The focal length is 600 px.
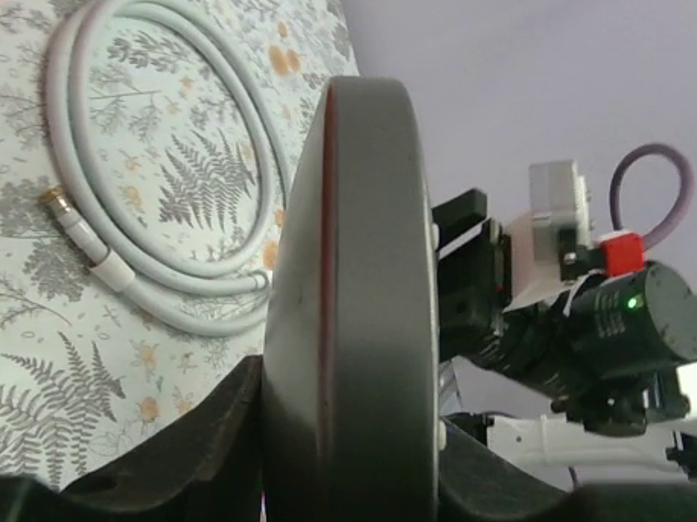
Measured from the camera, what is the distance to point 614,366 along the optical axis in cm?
35.7

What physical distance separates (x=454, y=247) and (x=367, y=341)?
0.34 m

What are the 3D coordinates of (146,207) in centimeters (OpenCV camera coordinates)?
(-16.9, -4.4, 49.8)

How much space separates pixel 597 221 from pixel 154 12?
0.66 m

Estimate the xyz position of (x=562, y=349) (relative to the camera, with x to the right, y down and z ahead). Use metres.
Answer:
(0.134, 0.056, 0.377)

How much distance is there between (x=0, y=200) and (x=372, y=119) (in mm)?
373

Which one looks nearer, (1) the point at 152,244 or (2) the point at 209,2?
(1) the point at 152,244

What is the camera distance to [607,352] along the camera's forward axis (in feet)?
1.15

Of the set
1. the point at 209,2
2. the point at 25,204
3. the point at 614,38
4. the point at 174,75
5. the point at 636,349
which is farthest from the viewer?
the point at 614,38

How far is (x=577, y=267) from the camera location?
1.002 ft

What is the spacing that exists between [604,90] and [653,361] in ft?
2.05

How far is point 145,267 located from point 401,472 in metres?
0.43

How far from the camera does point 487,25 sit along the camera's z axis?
0.91m

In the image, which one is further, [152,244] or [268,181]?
[268,181]

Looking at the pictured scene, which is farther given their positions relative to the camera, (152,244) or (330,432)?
(152,244)

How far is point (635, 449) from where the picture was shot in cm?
60.7

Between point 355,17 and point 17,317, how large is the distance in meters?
0.79

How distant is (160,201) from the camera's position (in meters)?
0.51

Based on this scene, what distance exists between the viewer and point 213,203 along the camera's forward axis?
578 mm

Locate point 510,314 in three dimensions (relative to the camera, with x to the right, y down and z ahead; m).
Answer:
(0.097, 0.032, 0.361)

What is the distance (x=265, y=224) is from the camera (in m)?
0.63

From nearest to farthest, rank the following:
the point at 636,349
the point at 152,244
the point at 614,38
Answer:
the point at 636,349, the point at 152,244, the point at 614,38

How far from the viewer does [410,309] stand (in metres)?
0.08
